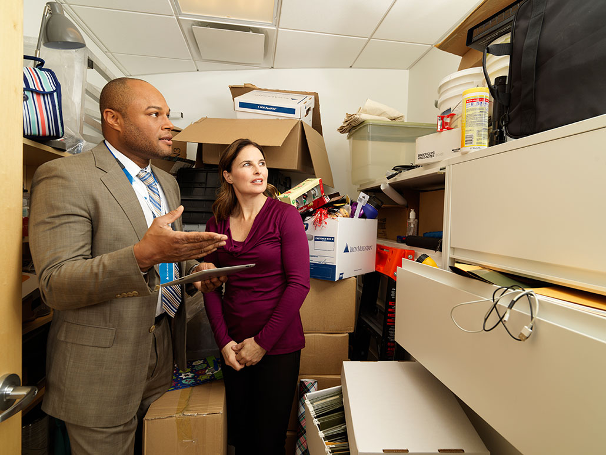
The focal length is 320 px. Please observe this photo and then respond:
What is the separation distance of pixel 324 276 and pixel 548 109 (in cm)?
120

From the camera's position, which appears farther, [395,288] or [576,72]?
[395,288]

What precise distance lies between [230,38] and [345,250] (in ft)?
5.46

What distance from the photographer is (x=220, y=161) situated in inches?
61.8

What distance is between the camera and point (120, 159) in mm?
1175

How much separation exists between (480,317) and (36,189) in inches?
49.4

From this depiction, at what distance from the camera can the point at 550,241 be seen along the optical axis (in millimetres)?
639

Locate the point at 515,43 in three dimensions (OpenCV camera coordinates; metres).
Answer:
(0.53, -0.46, 0.81)

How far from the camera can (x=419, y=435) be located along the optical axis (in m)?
0.90

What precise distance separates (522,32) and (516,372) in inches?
30.8

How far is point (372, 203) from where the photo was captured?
2.03 m

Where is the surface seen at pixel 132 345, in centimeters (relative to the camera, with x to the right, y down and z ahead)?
(-55, 38, 105)

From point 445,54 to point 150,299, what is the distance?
7.45 ft

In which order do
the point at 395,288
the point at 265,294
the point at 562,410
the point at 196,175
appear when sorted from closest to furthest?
the point at 562,410 < the point at 265,294 < the point at 395,288 < the point at 196,175

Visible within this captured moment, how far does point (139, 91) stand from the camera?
1.20 m

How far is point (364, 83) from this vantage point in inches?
107

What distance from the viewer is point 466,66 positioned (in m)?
1.46

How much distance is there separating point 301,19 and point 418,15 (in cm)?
69

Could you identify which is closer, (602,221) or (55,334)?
(602,221)

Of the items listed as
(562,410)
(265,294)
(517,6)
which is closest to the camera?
(562,410)

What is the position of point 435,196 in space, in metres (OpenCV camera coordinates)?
(0.77, -0.18, 1.89)

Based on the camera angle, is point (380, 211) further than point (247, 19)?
Yes

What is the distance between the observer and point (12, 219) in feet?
2.08
